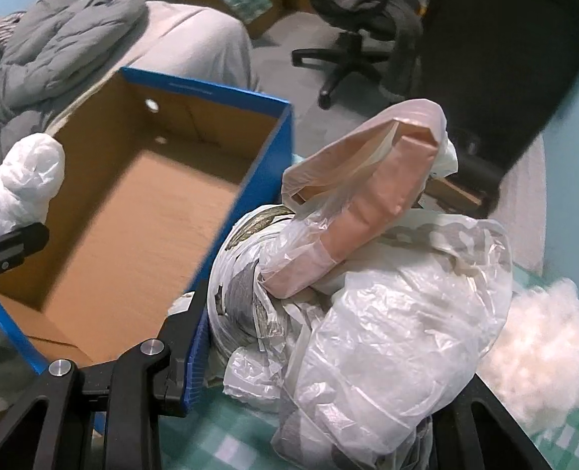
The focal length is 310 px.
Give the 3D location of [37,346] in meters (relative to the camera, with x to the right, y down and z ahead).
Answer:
(-0.222, 0.107, 0.199)

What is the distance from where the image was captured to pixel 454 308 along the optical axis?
6.8 centimetres

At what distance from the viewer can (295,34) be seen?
1585 mm

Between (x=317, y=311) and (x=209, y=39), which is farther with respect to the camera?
(x=209, y=39)

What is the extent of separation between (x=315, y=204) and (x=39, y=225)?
15.3 cm

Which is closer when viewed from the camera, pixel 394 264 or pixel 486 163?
pixel 394 264

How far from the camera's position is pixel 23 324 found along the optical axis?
0.212 m

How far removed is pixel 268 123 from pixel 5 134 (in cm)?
94.8

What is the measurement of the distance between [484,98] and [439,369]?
1095 mm

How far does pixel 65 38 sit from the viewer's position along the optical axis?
677 millimetres

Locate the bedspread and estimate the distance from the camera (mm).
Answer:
(247, 466), 238 mm

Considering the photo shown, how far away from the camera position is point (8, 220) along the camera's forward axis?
115 mm

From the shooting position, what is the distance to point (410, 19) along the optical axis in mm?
897

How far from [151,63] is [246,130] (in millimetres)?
785

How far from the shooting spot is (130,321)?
0.291 meters

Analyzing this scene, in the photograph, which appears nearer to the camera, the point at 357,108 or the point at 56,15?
the point at 56,15

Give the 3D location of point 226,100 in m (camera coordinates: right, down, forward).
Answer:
(-0.061, -0.133, 0.284)

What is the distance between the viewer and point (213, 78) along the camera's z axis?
1003 millimetres
